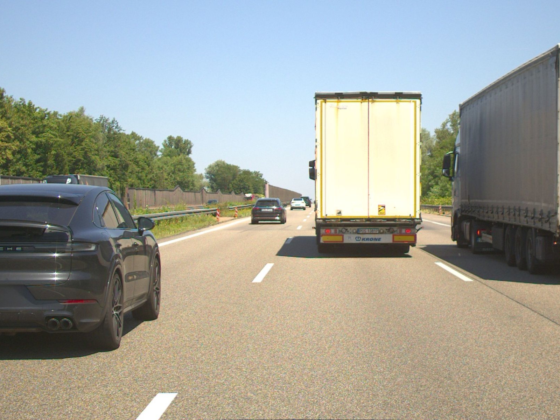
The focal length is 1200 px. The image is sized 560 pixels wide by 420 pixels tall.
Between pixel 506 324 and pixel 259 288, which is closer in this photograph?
pixel 506 324

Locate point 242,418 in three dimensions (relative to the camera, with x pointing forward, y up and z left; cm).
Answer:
(825, -142, 26)

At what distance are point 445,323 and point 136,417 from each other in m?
6.62

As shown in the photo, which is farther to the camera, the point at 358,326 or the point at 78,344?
the point at 358,326

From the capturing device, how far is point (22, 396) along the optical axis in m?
9.27

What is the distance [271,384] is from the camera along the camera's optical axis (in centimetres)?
976

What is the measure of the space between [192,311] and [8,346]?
6.31 metres

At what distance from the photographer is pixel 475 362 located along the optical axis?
1085 cm

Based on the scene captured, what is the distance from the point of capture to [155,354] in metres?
11.7

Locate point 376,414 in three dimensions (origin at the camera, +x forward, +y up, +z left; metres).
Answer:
(8.36, -1.42, -0.67)

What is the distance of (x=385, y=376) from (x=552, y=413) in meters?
2.05

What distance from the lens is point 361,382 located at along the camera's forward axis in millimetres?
9690

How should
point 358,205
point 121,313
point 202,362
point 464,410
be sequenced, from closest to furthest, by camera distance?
point 464,410
point 202,362
point 121,313
point 358,205

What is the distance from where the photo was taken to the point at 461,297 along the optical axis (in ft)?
58.7

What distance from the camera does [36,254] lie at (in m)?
9.26

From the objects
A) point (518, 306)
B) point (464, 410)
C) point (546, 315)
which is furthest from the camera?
point (518, 306)

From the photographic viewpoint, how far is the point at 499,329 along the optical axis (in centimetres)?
1355

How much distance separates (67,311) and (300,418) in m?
2.15

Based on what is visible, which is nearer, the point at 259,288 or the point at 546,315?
the point at 546,315

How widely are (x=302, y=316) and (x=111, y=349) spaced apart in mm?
3684

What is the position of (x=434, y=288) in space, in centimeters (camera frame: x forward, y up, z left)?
(1961, -128, -254)

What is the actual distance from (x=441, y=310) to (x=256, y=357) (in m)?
5.15

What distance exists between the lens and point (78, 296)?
9.87m
